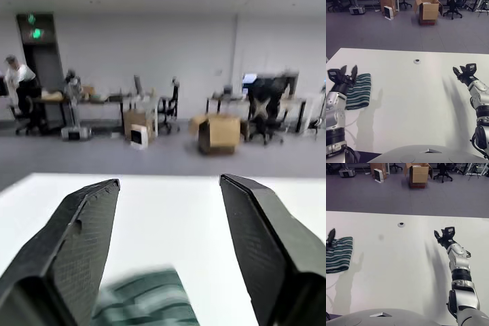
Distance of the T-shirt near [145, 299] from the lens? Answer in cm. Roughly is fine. About 22 cm.
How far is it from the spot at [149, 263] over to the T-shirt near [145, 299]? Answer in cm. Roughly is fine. Close to 6 cm.
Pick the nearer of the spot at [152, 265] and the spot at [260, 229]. The spot at [260, 229] is nearer the lens.
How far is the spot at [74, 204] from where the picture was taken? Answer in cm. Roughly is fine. Somewhere near 7 cm.
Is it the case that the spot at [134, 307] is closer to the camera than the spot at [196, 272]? Yep
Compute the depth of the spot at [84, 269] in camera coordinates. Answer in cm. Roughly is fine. 6 cm or so.
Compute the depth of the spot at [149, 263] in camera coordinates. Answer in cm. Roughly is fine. Somewhere near 27 cm.
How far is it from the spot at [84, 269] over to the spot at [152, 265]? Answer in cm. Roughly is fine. Estimated: 23 cm.
